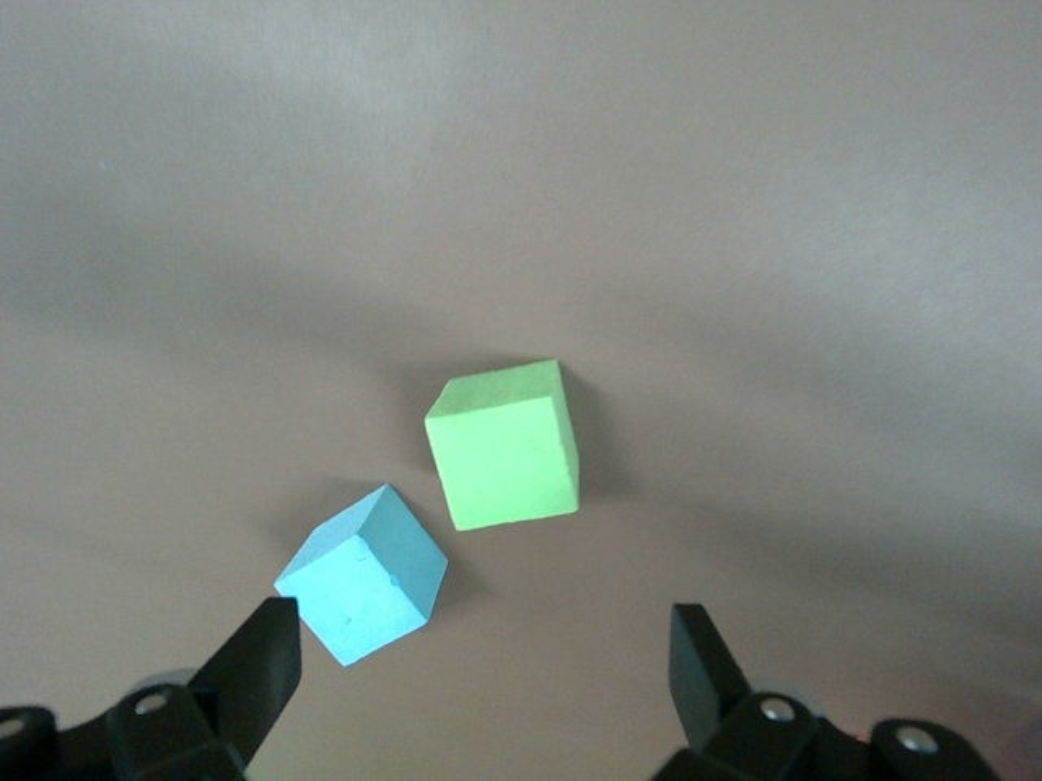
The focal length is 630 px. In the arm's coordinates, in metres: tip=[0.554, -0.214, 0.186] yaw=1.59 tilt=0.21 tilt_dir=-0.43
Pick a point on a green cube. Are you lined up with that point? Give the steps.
Green cube: at (500, 438)
Where the gripper would land: (529, 452)
Offset right in the image ≈ -0.013 m
Offset up in the image ≈ 0.007 m
Image right, in the arm's axes = (cos(yaw), sin(yaw)) = (cos(1.59), sin(1.59)) = (-0.019, 1.000)
Image up, in the arm's axes = (-sin(yaw), cos(yaw)) = (-1.000, -0.019)
Move = offset right · image right + offset up · image up = -0.013 · (-0.019, 1.000) + 0.007 · (-1.000, -0.019) = (-0.007, -0.013) m
Goal = tip + move = (0.554, -0.214) + (-0.007, -0.013) = (0.547, -0.227) m
Length of the move = √((-0.007)² + (-0.013)²) = 0.015 m
Lined up (within 0.02 m)? 0.015 < 0.02, so yes
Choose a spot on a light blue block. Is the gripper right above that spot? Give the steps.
Light blue block: at (363, 578)
Where the gripper would land: (529, 452)
Offset right in the image ≈ -0.087 m
Offset up in the image ≈ -0.071 m
Image right, in the arm's axes = (cos(yaw), sin(yaw)) = (cos(1.59), sin(1.59)) = (-0.019, 1.000)
Image up, in the arm's axes = (-sin(yaw), cos(yaw)) = (-1.000, -0.019)
Move = offset right · image right + offset up · image up = -0.087 · (-0.019, 1.000) + (-0.071) · (-1.000, -0.019) = (0.073, -0.086) m
Goal = tip + move = (0.554, -0.214) + (0.073, -0.086) = (0.627, -0.300) m
Length of the move = √(0.073² + (-0.086)²) = 0.113 m
Lined up (within 0.02 m)? 0.113 ≥ 0.02, so no
